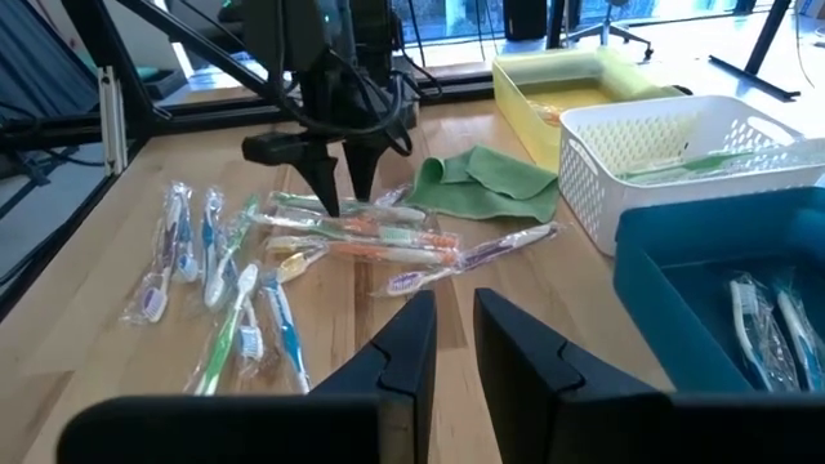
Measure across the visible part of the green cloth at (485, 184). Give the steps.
True size ~ 15.6 cm
Opposite edges: (420, 170), (557, 200)
Apparent size = sqrt((557 - 420)**2 + (200 - 170)**2) = 140 px
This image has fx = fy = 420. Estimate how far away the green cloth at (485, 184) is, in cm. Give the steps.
Depth = focal length * true size / apparent size = 420 * 15.6 / 140 = 46.8 cm
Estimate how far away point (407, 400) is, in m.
0.055
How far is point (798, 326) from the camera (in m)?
0.299
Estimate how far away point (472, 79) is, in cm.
70.0
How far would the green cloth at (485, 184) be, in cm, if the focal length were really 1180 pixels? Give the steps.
Depth = focal length * true size / apparent size = 1180 * 15.6 / 140 = 131.5 cm
